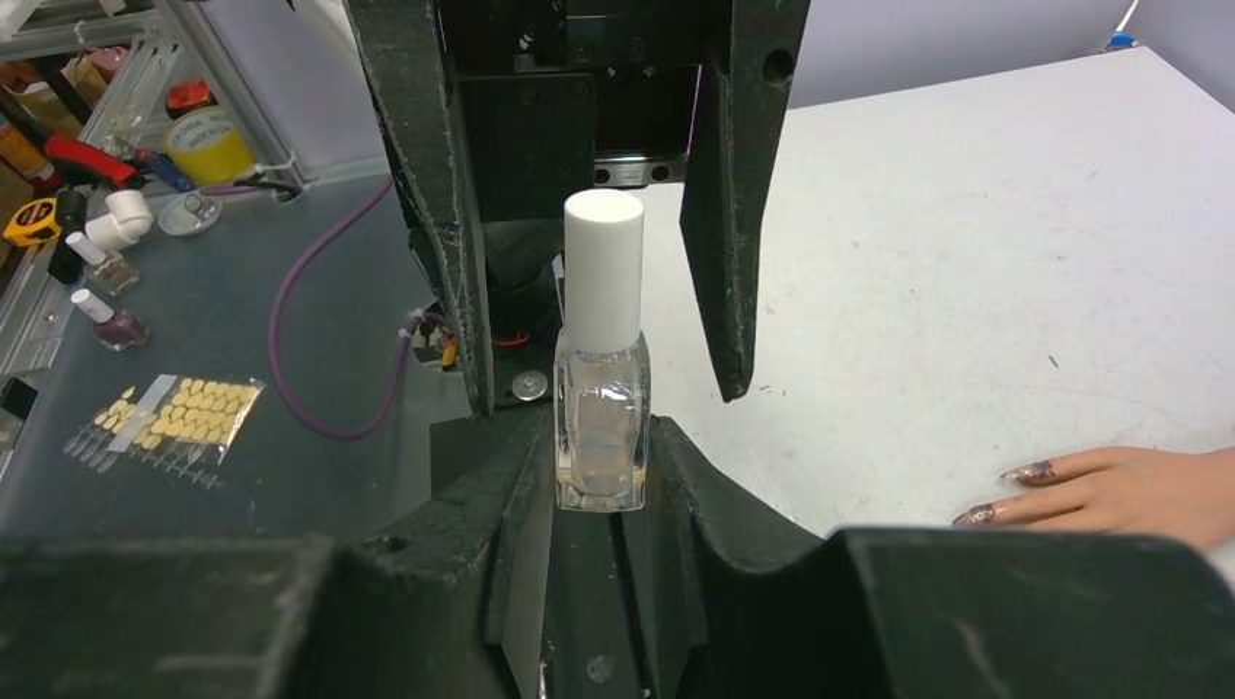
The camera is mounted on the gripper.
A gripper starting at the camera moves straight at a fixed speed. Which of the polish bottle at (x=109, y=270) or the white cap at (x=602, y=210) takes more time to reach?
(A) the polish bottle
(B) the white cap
A
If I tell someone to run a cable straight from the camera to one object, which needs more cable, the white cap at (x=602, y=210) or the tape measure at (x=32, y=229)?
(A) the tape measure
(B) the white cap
A
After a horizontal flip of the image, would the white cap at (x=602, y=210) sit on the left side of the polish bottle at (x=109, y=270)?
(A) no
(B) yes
B
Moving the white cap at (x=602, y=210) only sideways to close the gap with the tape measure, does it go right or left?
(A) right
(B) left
B
